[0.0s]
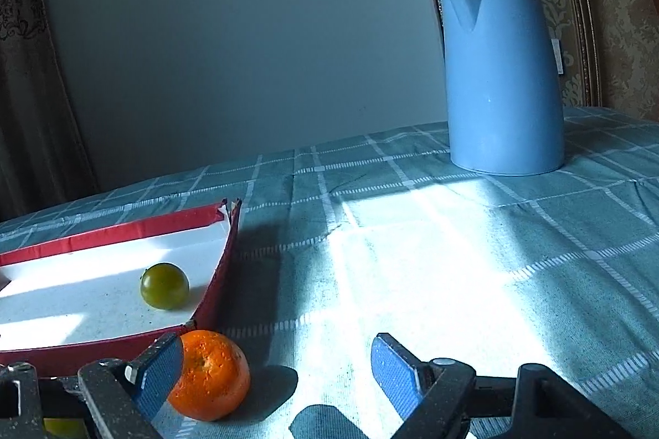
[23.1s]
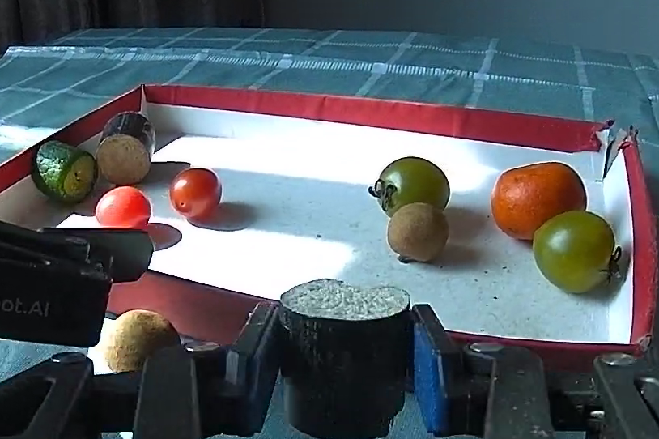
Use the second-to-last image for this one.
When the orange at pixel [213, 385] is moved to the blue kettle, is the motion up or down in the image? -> Up
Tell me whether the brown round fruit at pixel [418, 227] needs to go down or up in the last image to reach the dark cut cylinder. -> Down
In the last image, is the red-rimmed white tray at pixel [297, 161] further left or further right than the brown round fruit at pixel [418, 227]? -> Left
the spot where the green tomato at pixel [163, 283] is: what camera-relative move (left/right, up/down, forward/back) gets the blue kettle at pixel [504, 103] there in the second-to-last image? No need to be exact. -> 0.32 metres to the left / 0.18 metres down / 0.09 metres back
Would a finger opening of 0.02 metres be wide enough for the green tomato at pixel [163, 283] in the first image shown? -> No
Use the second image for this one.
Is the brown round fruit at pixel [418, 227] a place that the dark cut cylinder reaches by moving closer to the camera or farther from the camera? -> Farther
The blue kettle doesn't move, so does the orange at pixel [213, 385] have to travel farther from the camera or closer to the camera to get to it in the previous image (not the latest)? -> Farther
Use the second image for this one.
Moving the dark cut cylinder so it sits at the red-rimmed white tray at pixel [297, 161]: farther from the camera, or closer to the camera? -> Farther
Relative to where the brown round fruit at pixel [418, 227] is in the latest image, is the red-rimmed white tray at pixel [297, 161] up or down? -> Up
